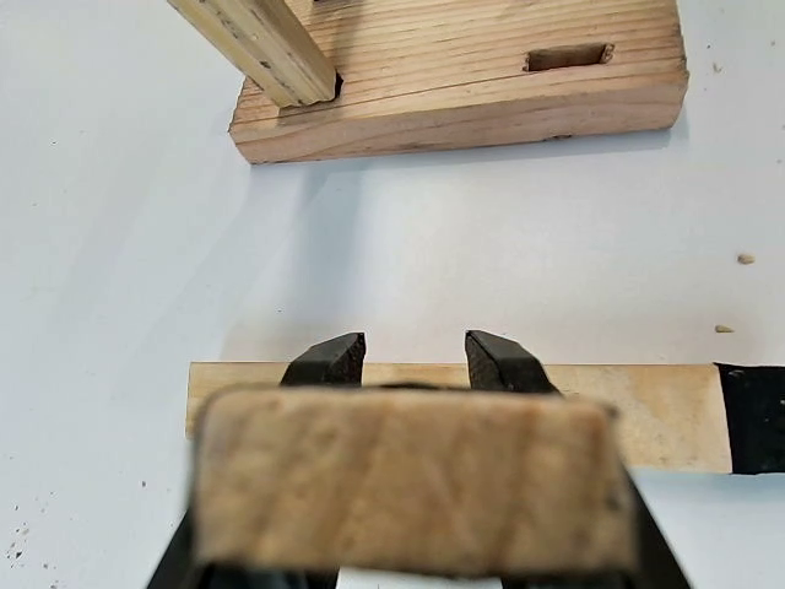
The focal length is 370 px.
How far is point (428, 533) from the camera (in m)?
0.050
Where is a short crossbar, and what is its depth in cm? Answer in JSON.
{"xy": [405, 479], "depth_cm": 5.2}
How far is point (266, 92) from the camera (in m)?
0.202
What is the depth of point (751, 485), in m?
0.130
